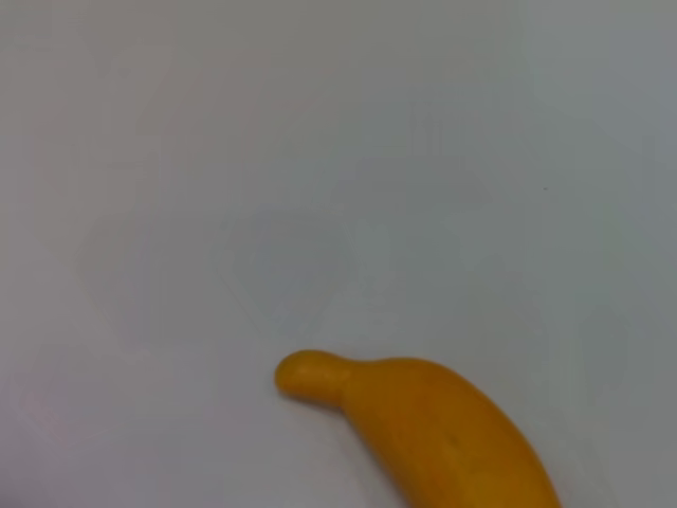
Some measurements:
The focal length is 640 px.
1. Range to point 17,196? Measure in cm.
28.0cm.
2. Tell me the distance from the viewpoint to point 404,56. Measure in cm.
31.2cm.
3. Can you tell how far point 412,55 is from the camera? Measure in cm.
31.2cm.
